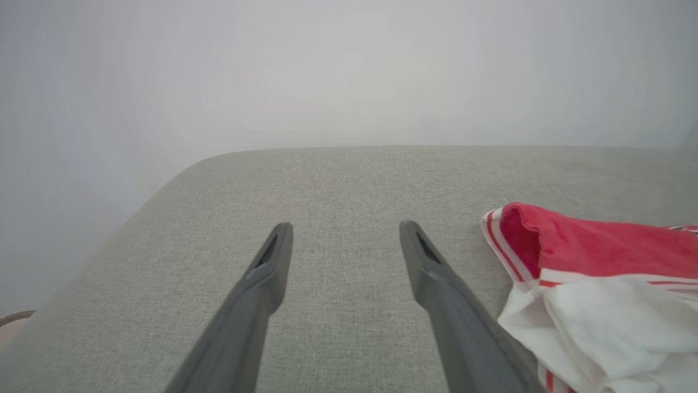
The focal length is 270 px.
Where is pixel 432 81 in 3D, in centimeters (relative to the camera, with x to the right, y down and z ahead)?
(16.4, -25.4, 54.5)

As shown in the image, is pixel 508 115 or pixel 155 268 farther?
pixel 508 115

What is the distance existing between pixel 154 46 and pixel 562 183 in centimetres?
74.6

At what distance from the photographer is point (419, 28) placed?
48.9 cm

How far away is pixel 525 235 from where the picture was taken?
0.202 metres

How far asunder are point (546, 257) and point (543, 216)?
1.32 inches

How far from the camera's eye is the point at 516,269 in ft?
0.679

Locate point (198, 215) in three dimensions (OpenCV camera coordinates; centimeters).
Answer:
(-18.0, 1.1, 31.2)

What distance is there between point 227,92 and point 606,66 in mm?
778

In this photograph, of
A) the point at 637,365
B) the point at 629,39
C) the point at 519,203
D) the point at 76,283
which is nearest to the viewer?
the point at 637,365

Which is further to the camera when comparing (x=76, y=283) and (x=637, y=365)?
(x=76, y=283)

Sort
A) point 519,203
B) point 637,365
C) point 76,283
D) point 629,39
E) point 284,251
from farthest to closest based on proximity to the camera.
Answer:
point 629,39, point 76,283, point 519,203, point 637,365, point 284,251

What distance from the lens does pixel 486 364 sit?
0.181 ft

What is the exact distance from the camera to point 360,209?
0.288 metres

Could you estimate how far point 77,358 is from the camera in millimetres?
188

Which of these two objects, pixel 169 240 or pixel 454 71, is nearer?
pixel 169 240

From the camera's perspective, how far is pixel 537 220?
0.611 feet

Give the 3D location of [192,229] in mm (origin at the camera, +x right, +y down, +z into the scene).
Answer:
(-174, 26, 290)

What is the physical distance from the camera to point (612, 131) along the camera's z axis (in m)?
0.584

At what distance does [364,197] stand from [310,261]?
10.5 centimetres

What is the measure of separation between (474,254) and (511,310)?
0.056 m

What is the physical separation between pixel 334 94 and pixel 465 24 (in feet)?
0.904

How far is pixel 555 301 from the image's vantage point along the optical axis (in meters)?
0.154
